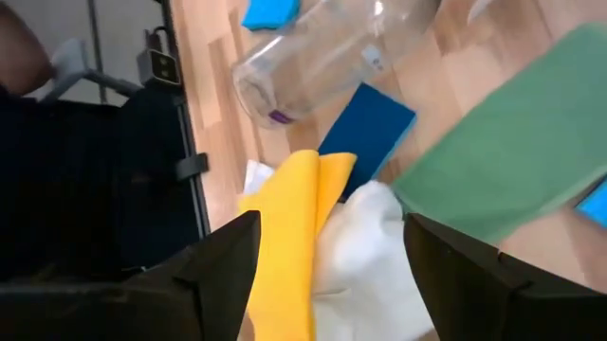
**Question:** Sideways distance, fingertips to the white cloth at (370, 308)? Measure in millimetres. Digits only. Use signs: + is right.
**Answer:** +45

**Question:** To point directly at the white cloth at (370, 308), which way does the arm need to shift in the wrist camera view, upward or downward?
**Answer:** down

**Question:** How far left/right must the TCP travel to sit in line with the blue sponge at (374, 123)? Measure in millimetres. Digits only. Use signs: + is right.
**Answer:** +57

**Question:** 100 mm forward along the gripper axis — would that still leave it short of the blue sponge at (374, 123)? Reply YES or NO.
**Answer:** YES

**Question:** How much more must the gripper move forward for its fingers to be level with the white cloth at (370, 308)? Measure in millimetres. Digits only.
**Answer:** 106

